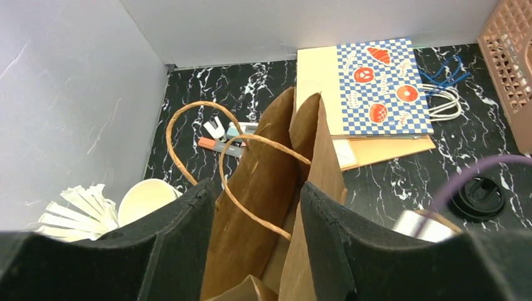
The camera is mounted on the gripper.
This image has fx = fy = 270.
- Do you know how wide the black lid is? Measure in millimetres.
- 82 mm
- For this image, determine the depth of the black lid. Measure in millimetres.
- 469 mm
- Quick one: depth of the brown paper bag near (248, 249)? Measure in millimetres.
- 386 mm
